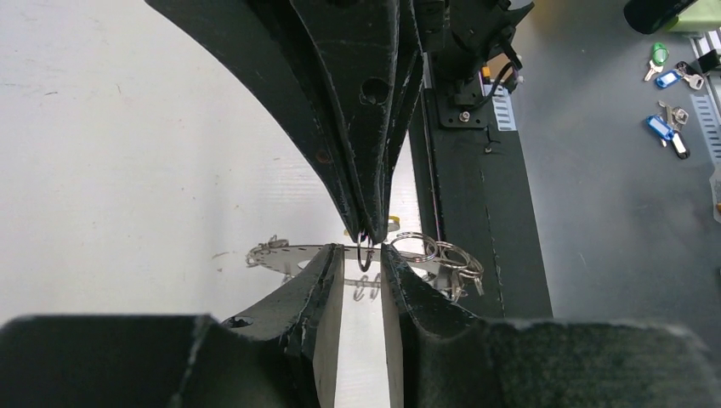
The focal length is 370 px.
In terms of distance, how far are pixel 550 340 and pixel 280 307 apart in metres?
0.063

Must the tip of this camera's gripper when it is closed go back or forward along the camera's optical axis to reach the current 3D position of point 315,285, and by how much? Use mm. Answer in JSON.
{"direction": "back", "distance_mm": 51}

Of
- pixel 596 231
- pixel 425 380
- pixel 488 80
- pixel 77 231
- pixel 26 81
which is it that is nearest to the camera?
pixel 425 380

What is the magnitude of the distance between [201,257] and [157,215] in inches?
2.64

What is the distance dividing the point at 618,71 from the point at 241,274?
64.4 cm

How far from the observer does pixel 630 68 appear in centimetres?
59.5

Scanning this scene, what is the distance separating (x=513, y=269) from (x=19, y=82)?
616 mm

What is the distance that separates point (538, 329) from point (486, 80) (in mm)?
561

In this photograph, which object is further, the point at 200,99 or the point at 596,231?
the point at 596,231

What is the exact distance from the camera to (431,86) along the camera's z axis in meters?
0.511

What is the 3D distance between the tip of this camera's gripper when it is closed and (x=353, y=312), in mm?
279

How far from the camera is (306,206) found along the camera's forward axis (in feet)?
1.417

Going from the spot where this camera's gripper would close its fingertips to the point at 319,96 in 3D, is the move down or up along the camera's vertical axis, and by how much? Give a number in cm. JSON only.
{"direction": "up", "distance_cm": 5.2}

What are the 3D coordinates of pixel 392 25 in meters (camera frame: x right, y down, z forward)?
(0.006, -0.041, 0.083)

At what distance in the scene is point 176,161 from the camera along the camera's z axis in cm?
41.9

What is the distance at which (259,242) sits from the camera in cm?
41.2

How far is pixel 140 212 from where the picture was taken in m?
0.397

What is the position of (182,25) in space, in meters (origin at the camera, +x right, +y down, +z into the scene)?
(-0.042, -0.042, 0.085)

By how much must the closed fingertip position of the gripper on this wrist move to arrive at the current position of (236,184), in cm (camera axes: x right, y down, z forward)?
(-14.6, -4.5, 27.5)

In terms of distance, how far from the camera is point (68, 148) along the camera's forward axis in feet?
1.315

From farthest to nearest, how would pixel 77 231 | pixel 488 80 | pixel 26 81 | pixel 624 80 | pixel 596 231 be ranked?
pixel 624 80
pixel 488 80
pixel 596 231
pixel 26 81
pixel 77 231

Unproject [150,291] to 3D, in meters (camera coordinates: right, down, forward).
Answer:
(-0.223, 0.088, 0.379)

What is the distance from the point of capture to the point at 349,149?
124mm

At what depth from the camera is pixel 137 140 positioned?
16.39 inches

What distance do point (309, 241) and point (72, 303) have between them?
24.3 centimetres

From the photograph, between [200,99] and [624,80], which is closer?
[200,99]

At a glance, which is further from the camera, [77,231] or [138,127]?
[138,127]
